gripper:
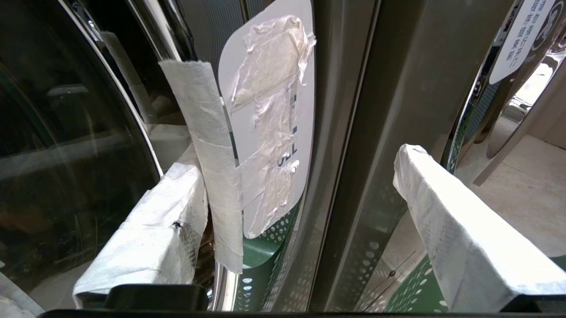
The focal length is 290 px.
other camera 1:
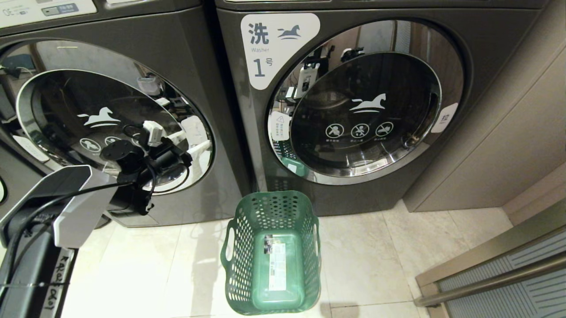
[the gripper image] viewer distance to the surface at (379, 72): 21.0 cm.
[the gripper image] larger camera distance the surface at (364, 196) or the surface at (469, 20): The surface at (364, 196).
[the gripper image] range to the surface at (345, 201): 29.6 cm.
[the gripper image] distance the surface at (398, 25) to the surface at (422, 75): 5.0 cm.
